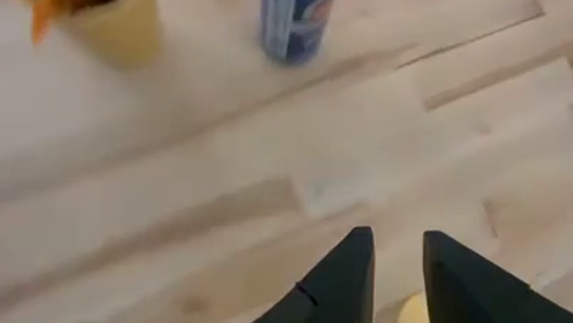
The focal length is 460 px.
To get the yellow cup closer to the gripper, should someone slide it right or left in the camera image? right
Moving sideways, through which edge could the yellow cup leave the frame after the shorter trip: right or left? left
